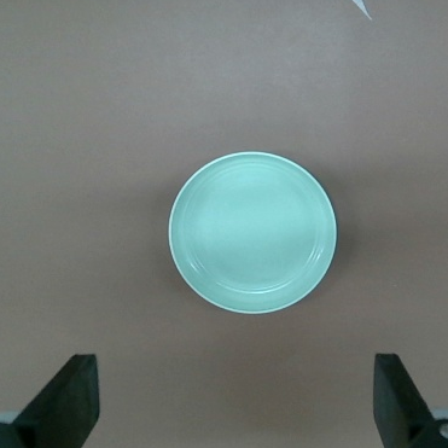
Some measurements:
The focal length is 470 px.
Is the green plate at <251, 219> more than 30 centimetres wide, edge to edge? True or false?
False
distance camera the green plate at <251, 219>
Around 57.0 centimetres.
